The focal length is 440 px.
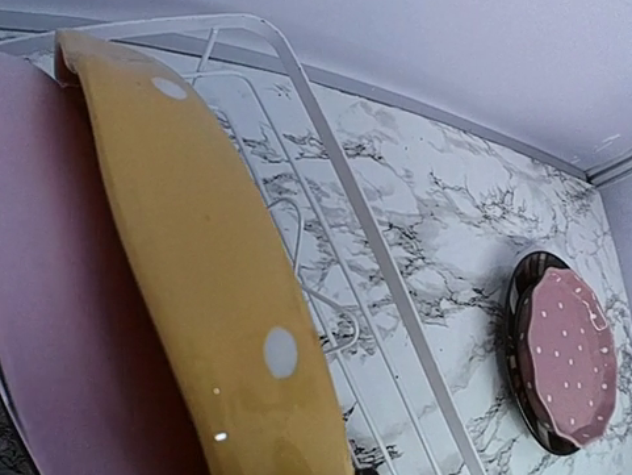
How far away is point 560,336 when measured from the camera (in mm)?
417

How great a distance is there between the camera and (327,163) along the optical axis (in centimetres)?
36.3

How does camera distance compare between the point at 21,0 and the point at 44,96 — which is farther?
the point at 21,0

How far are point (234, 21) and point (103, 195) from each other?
0.593ft

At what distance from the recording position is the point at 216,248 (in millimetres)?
67

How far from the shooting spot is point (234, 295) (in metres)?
0.065

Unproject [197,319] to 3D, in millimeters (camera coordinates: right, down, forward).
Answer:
(-16, 11, 59)

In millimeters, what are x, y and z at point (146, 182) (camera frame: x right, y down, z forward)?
(-25, -8, 63)

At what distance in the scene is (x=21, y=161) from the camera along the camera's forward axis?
58 millimetres

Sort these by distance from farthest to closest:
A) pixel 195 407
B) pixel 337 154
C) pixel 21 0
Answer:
pixel 21 0, pixel 337 154, pixel 195 407

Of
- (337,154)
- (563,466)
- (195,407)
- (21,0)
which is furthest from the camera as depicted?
(563,466)

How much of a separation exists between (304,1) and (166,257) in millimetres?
345

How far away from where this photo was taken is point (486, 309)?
0.406 m

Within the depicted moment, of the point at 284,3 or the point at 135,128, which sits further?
the point at 284,3

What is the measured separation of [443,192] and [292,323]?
15.19 inches

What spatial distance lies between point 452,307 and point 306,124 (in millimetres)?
204

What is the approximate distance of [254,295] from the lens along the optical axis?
0.068 meters

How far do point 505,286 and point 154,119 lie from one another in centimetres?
43.4

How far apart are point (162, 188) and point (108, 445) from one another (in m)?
0.039

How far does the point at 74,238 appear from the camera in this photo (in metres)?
0.060

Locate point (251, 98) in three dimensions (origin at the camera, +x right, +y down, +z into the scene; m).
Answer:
(-0.052, -0.114, 0.348)

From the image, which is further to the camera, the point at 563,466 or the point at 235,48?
the point at 563,466

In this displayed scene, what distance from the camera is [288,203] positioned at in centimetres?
32.9
